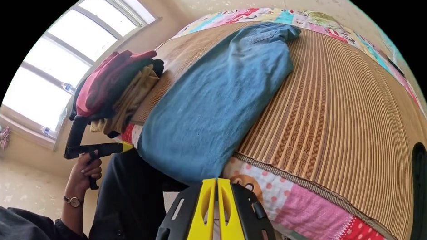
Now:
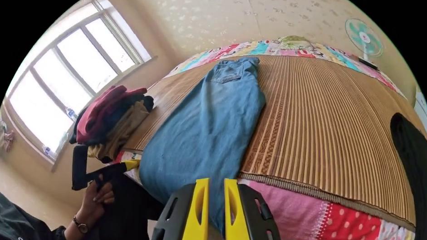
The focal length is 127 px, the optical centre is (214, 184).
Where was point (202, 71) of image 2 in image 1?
[220, 33]
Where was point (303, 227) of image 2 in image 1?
[328, 232]
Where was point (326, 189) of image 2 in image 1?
[354, 204]
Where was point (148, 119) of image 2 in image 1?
[159, 85]
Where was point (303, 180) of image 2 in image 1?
[339, 192]
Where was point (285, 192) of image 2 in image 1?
[322, 200]
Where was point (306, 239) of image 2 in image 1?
out of view
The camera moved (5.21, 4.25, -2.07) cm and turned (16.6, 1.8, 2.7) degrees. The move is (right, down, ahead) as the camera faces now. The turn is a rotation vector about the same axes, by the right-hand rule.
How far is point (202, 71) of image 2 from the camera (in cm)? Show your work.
Match in image 1: (220, 33)
Lens distortion: too large to triangulate
Estimated depth ~ 53.8 cm
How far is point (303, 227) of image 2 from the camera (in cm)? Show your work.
Match in image 1: (328, 232)
Lens distortion: too large to triangulate
Estimated depth ~ 13.3 cm
